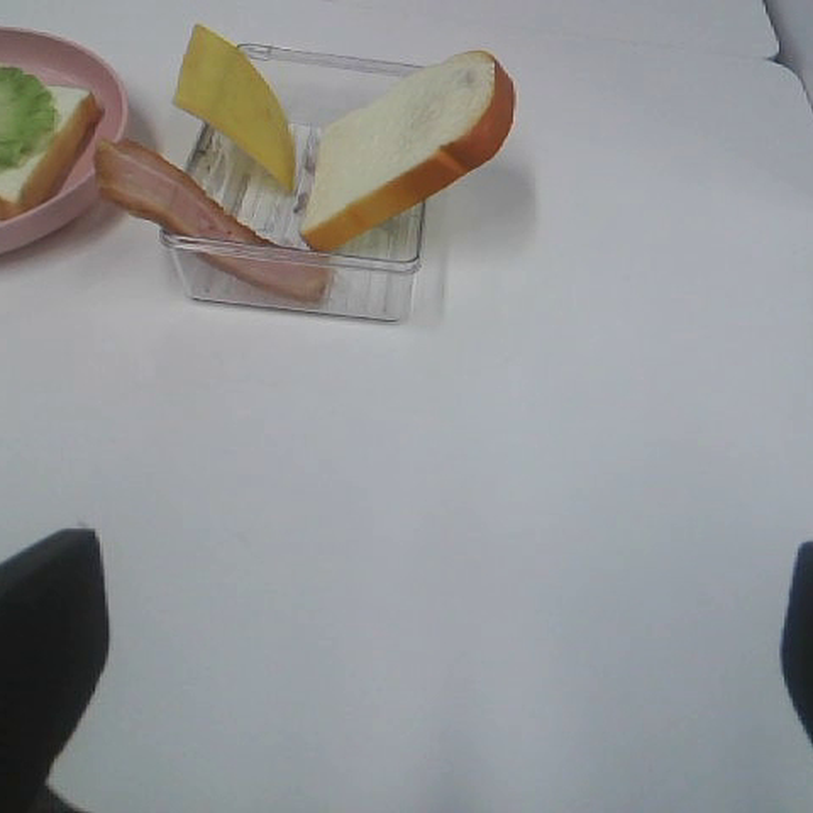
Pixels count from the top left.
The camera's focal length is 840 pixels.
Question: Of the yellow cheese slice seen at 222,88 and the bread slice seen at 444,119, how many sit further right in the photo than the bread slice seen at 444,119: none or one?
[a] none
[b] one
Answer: a

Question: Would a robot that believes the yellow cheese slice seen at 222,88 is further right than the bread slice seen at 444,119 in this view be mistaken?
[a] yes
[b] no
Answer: a

